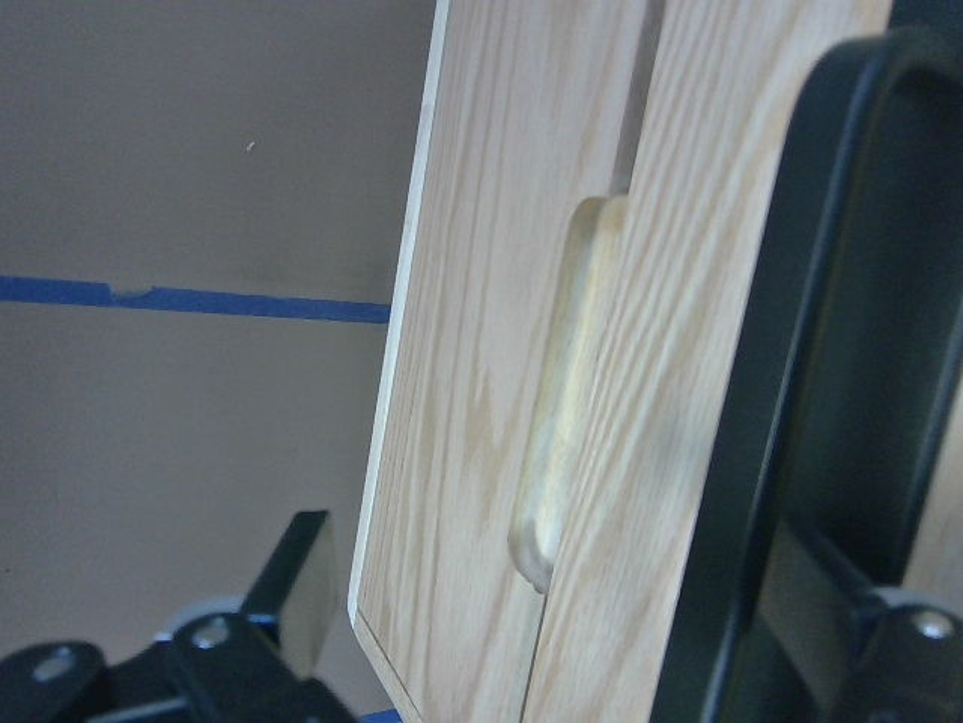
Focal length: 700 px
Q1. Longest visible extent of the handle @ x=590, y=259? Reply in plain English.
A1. Best guess, 12.4 cm.

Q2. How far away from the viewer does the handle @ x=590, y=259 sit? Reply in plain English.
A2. Roughly 21.5 cm.

